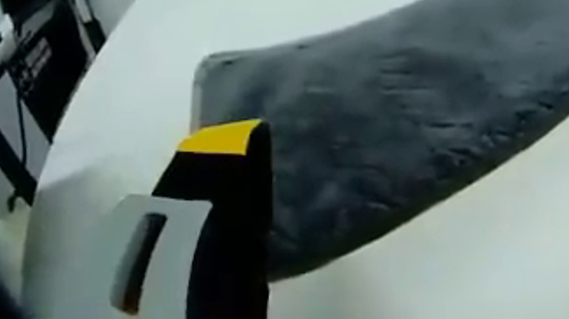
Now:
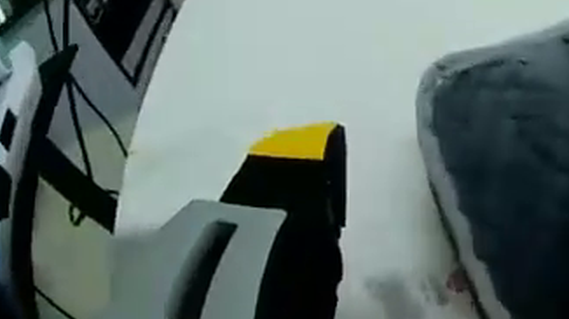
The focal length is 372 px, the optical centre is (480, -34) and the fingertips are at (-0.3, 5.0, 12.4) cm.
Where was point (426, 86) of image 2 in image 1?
[196, 82]
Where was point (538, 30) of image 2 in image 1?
[287, 41]
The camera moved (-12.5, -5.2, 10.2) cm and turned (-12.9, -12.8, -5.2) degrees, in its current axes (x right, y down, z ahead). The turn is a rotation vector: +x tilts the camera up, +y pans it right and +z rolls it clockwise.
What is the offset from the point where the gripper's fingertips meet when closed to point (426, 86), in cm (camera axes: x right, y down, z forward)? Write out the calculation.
In image 1: (196, 82)
Lens distortion: too large to triangulate
Estimated depth: about 15.6 cm
Right of the camera: about -2.4 cm
Down from the camera: about 5.2 cm
Offset = (right, down, depth) - fingertips = (-2.4, 5.2, 15.6) - (-0.3, 5.0, 12.4) = (-2.1, 0.2, 3.2) cm
Is that point where the fingertips would close? no
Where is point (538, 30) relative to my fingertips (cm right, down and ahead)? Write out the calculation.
In image 1: (287, 41)
Lens distortion: too large to triangulate
Estimated depth: about 20.8 cm
Right of the camera = (x - centre x) * depth / focal length = (538 - 480) * 20.8 / 372 = 3.2 cm
Down from the camera = (y - centre y) * depth / focal length = (30 - (-34)) * 20.8 / 372 = 3.6 cm
Offset = (right, down, depth) - fingertips = (3.2, 3.6, 20.8) - (-0.3, 5.0, 12.4) = (3.5, -1.4, 8.4) cm
Is that point where the fingertips would close? no
